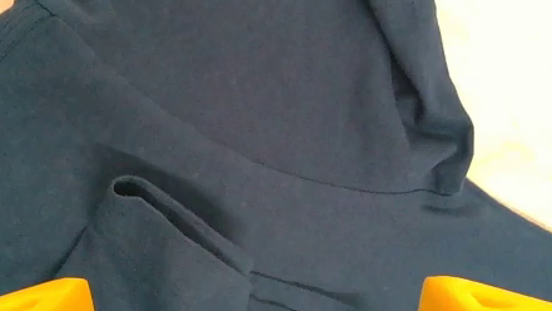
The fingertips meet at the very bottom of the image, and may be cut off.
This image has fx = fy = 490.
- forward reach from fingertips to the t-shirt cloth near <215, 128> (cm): 11.6
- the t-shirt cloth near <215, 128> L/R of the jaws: left
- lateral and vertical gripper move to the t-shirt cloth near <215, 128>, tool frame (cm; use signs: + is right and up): [-1.6, -2.2]
